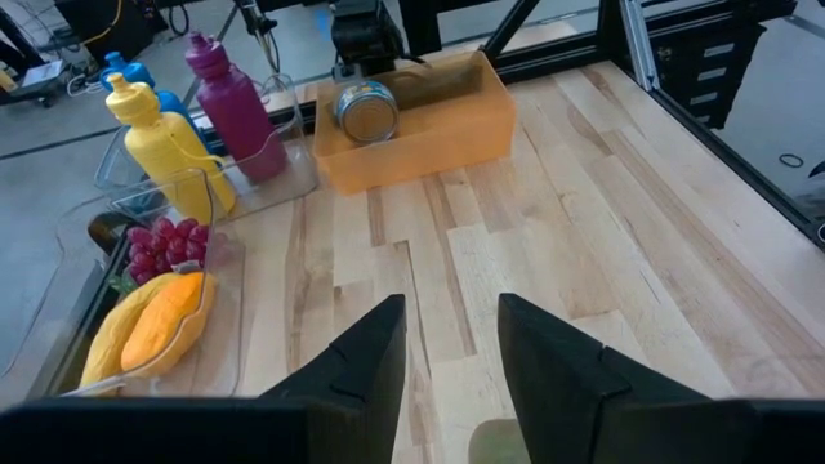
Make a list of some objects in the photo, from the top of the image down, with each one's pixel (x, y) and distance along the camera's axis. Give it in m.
1. blue bottle: [137, 71], 0.508 m
2. purple bottle: [227, 96], 0.518 m
3. orange bin: [455, 111], 0.628 m
4. yellow bottle: [164, 145], 0.468 m
5. clear plastic bin: [117, 169], 0.527 m
6. red grape bunch: [154, 251], 0.475 m
7. orange vegetable: [173, 321], 0.396 m
8. yellow banana: [105, 352], 0.394 m
9. clear plastic bin: [50, 358], 0.436 m

